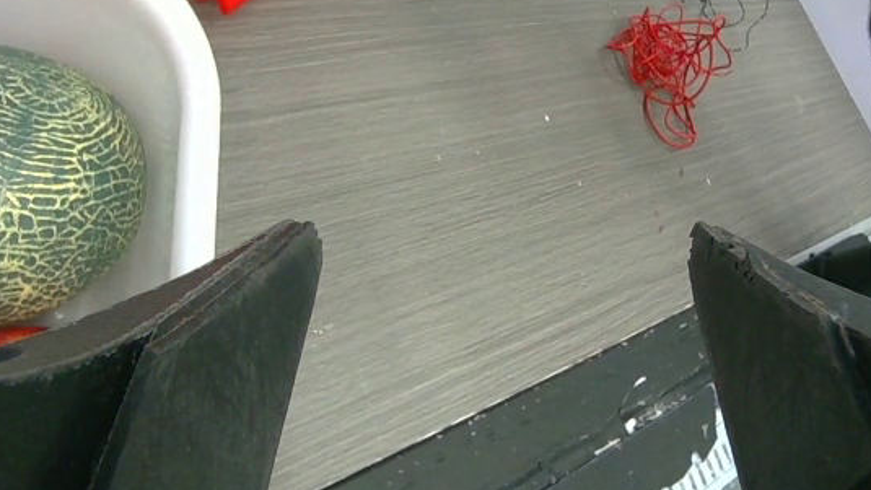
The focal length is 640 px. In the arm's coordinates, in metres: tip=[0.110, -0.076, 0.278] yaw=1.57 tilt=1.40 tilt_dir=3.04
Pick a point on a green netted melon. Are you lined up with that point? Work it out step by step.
Green netted melon: at (69, 150)
Going straight down, the gripper lands at: (271, 394)
Offset right in the picture ≈ -0.110 m
Offset up in the picture ≈ 0.068 m
Picture right, in the arm's axes = (cos(yaw), sin(yaw)) = (cos(1.57), sin(1.57)) = (0.001, 1.000)
Picture up, in the arm's axes = (-sin(yaw), cos(yaw)) = (-1.000, 0.001)
Move = offset right * picture right + offset up * picture up = -0.110 * (0.001, 1.000) + 0.068 * (-1.000, 0.001) = (-0.068, -0.110) m
New position = tip + move = (0.110, -0.076) + (-0.068, -0.110) = (0.042, -0.186) m
Distance to move = sqrt((-0.068)^2 + (-0.110)^2) = 0.129 m
Lined up (within 0.02 m)? 0.129 >= 0.02, so no
